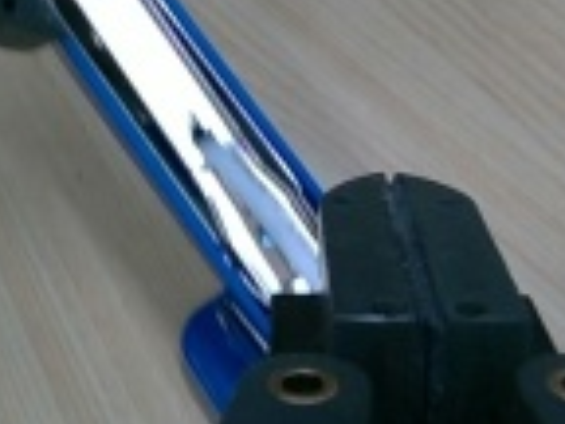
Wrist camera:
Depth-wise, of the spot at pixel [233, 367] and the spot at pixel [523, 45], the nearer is the spot at pixel [233, 367].
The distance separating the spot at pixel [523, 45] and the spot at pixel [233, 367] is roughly 127 millimetres.
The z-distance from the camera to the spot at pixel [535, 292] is 187 millimetres.
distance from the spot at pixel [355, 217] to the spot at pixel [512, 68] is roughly 152 millimetres
